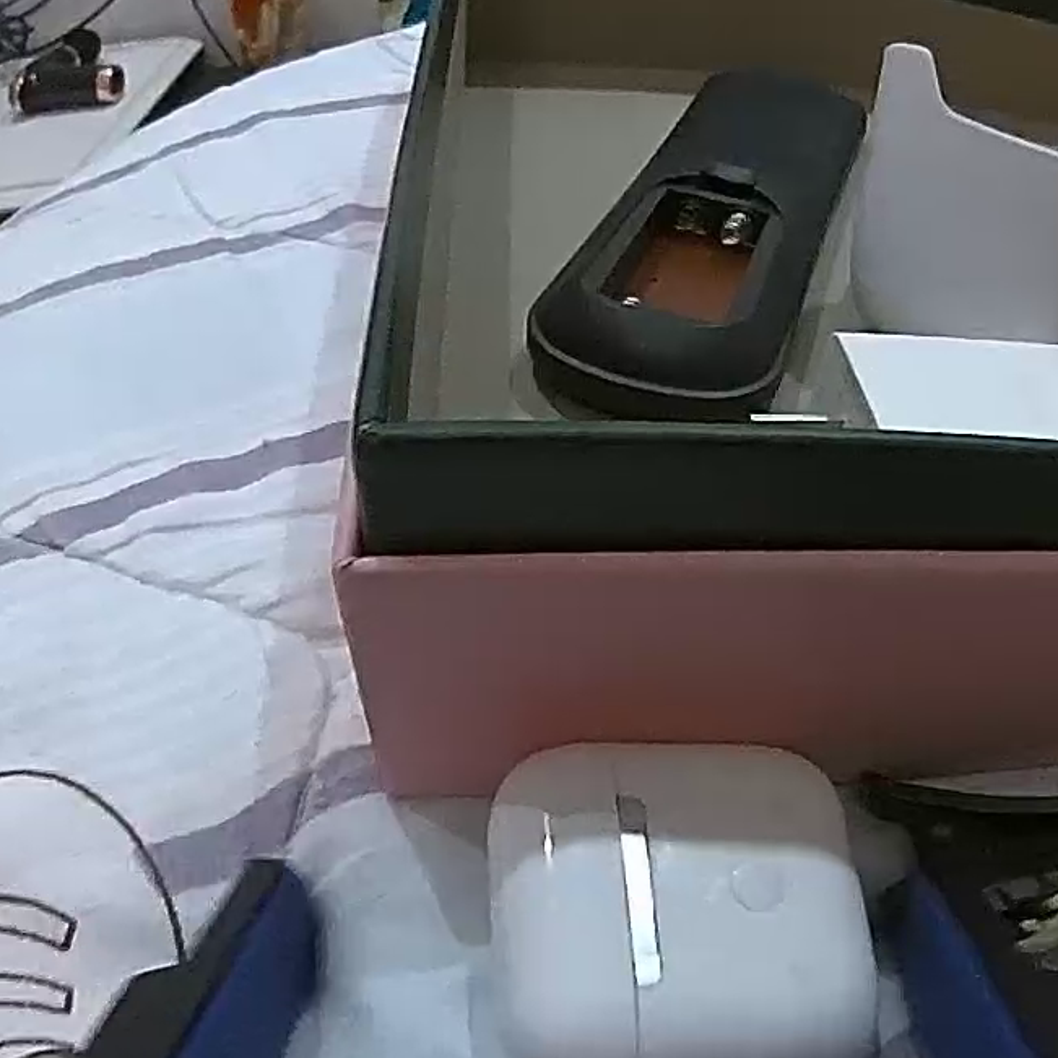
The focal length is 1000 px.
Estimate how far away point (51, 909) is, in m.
0.105
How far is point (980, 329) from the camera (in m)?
0.162
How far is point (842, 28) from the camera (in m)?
0.253
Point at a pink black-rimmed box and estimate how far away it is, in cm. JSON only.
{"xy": [860, 597], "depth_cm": 9.8}
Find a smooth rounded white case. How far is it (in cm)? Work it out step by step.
Position in the image: (680, 906)
Edges: (494, 932), (864, 911)
Size in pixels = sqrt((864 - 494)^2 + (932 - 911)^2) = 371 px
True size: about 3.9 cm
Distance from the camera = focal length * true size / size in pixels = 1000 * 3.9 / 371 = 10.5 cm
